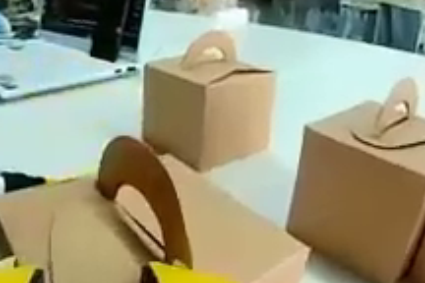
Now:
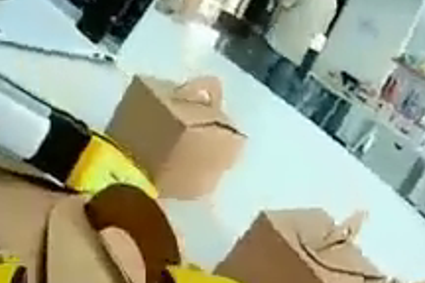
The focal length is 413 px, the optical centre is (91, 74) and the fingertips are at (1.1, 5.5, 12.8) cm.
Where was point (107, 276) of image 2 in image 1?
[126, 246]
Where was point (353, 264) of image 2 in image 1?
[422, 134]
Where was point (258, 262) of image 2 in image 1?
[323, 176]
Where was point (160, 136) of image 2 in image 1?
[190, 111]
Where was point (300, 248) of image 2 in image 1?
[356, 142]
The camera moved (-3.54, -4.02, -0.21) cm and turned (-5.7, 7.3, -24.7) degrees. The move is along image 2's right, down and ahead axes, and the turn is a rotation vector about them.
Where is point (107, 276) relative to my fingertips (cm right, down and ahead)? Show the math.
Match in image 1: (126, 246)
Lens distortion: too large to triangulate
Estimated depth ≈ 14.6 cm
Right of the camera ≈ 0.6 cm
Down from the camera ≈ 7.8 cm
Offset = (right, down, depth) − fingertips = (0.6, 7.8, 14.6) − (1.1, 5.5, 12.8) = (-0.5, 2.3, 1.8) cm
Between the fingers? no
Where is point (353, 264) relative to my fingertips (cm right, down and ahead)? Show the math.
Match in image 1: (422, 134)
Lens distortion: too large to triangulate
Estimated depth ≈ 22.8 cm
Right of the camera ≈ 18.7 cm
Down from the camera ≈ 13.6 cm
Offset = (right, down, depth) − fingertips = (18.7, 13.6, 22.8) − (1.1, 5.5, 12.8) = (17.6, 8.1, 10.0) cm
Between the fingers? no
